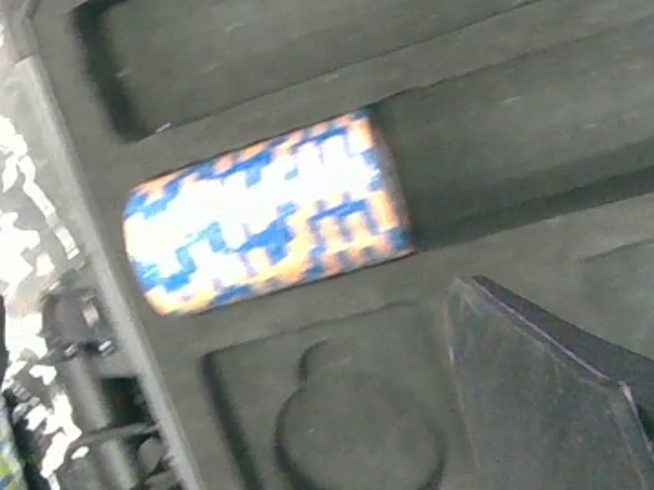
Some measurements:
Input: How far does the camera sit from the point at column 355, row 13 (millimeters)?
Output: Seen from the camera, the point at column 355, row 13 lies at a depth of 215 millimeters.
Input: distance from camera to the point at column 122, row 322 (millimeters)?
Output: Measured from the camera, the point at column 122, row 322 is 226 millimeters away.
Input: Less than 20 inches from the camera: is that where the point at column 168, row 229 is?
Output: yes
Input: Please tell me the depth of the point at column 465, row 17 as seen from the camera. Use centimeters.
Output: The range from the camera to the point at column 465, row 17 is 21.2 centimeters.
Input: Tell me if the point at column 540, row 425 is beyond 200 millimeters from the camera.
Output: no
